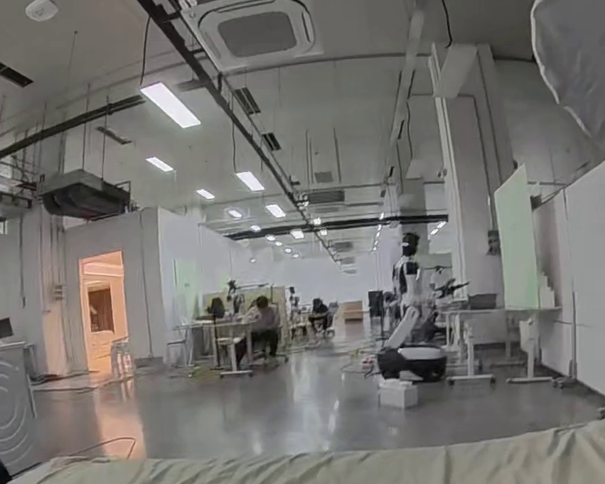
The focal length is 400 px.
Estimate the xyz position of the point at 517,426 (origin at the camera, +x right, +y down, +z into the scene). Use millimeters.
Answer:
(1403, 1120, 2161)

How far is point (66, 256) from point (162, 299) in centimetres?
221.0

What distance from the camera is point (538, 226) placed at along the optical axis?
3.845m

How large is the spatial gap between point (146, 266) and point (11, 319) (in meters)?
2.704

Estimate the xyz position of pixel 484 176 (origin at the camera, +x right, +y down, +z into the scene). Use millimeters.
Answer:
(2620, -1085, 5630)

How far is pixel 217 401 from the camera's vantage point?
151.90 inches

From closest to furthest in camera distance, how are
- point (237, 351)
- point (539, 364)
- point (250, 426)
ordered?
point (250, 426) < point (539, 364) < point (237, 351)

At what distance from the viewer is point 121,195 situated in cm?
694.7

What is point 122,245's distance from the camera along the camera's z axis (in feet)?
22.733

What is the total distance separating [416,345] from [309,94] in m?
4.632

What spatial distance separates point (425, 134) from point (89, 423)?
652.9 cm

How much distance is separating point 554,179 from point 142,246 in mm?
6995

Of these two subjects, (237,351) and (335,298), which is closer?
(237,351)

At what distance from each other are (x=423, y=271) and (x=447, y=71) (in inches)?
93.22

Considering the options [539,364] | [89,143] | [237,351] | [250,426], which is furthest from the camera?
[89,143]

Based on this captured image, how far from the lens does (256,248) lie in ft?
24.438

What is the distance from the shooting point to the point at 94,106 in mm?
5319

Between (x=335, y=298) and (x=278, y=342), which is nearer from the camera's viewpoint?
(x=278, y=342)

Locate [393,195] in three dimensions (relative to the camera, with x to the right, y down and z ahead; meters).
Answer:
(1.638, -0.892, 7.385)

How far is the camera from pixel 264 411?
3294 mm

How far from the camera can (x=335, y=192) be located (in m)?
7.640

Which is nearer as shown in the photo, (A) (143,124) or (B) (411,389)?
(B) (411,389)

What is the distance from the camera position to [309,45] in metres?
3.591
